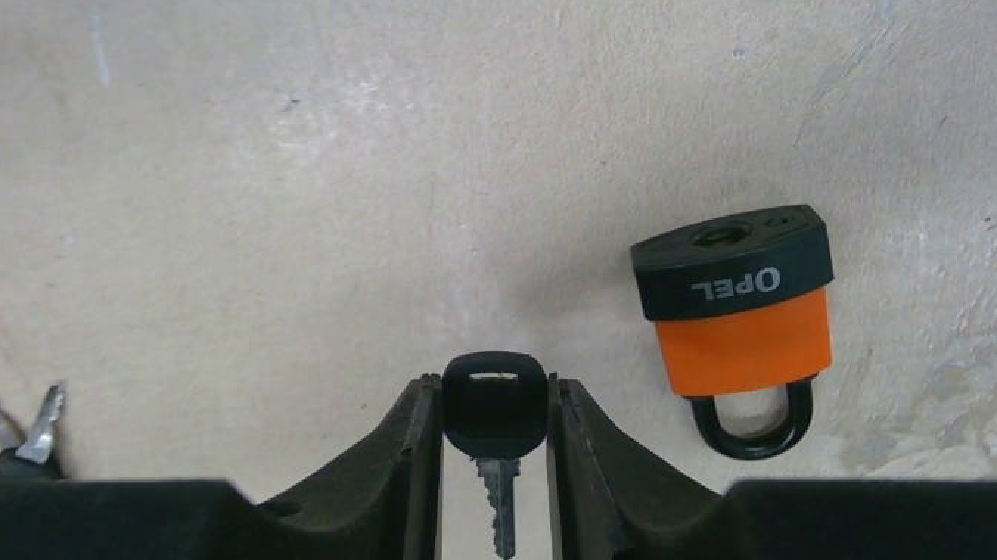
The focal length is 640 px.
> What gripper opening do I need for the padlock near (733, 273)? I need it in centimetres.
approx. 4.1 cm
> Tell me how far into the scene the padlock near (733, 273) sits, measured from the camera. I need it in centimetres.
approx. 14.9 cm
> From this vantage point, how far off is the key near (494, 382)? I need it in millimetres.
approx. 146 mm
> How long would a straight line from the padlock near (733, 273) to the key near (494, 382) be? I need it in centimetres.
approx. 6.1 cm
